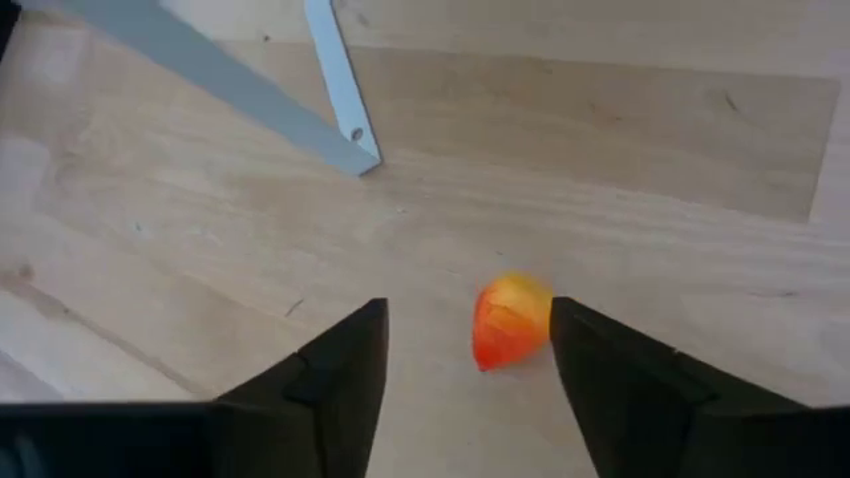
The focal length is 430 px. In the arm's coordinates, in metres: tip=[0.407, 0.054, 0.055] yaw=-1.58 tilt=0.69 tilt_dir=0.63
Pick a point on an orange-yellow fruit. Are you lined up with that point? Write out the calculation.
Orange-yellow fruit: pixel (514, 300)
Where the gripper would land if it went straight down: (507, 316)
Gap right in the image ≈ 0.003 m
Gap up in the image ≈ 0.005 m
Image right, in the arm's axes = (cos(yaw), sin(yaw)) = (cos(-1.58), sin(-1.58)) = (-0.009, -1.000)
Image up, in the arm's axes = (-sin(yaw), cos(yaw)) = (1.000, -0.009)
Move = gap right * image right + gap up * image up = 0.003 * (-0.009, -1.000) + 0.005 * (1.000, -0.009) = (0.005, -0.003) m
Target = tip + move = (0.407, 0.054) + (0.005, -0.003) = (0.412, 0.051) m
Distance to move = sqrt(0.005^2 + (-0.003)^2) = 0.006 m
Lined up (within 0.02 m)? 0.006 < 0.02, so yes
